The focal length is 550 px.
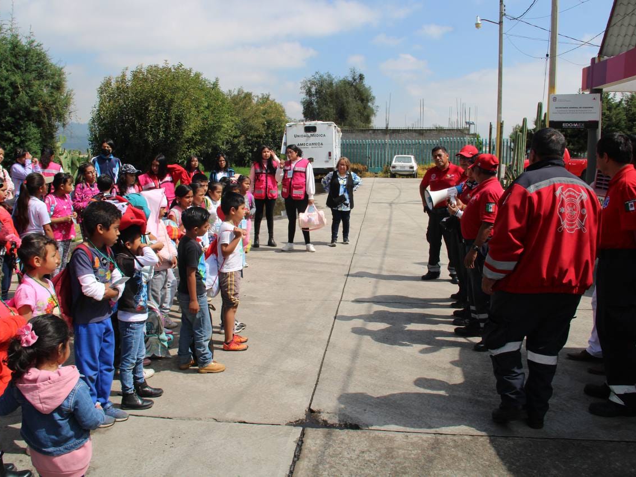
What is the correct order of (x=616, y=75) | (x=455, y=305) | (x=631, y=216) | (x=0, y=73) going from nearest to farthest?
(x=631, y=216) → (x=455, y=305) → (x=616, y=75) → (x=0, y=73)

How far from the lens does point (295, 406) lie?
13.7 feet

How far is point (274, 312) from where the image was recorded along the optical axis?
6.50m

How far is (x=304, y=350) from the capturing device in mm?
5308

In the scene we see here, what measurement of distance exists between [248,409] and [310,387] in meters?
0.60

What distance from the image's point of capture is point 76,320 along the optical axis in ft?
12.0

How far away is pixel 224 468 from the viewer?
333cm

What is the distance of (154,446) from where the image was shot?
3.58m

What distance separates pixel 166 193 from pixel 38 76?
1342cm

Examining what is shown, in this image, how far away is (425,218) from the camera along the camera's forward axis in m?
14.8

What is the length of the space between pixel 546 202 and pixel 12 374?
3.26m

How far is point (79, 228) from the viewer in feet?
40.2

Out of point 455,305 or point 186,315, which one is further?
point 455,305

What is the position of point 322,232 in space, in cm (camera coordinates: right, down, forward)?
(10, -14, 1227)

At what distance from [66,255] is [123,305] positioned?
3.89m

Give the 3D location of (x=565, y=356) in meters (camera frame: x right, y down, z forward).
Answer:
(2.31, 1.10, 5.20)

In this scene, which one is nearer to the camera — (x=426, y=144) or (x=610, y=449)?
(x=610, y=449)

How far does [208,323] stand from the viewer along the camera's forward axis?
4.74 m

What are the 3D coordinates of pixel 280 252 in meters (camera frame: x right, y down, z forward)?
(-0.69, 0.26, 10.13)

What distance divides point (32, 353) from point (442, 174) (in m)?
6.29

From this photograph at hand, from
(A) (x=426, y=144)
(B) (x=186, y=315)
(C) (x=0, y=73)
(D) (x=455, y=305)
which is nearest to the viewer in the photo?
(B) (x=186, y=315)

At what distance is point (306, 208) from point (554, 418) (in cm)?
685

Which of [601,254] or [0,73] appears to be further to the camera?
[0,73]
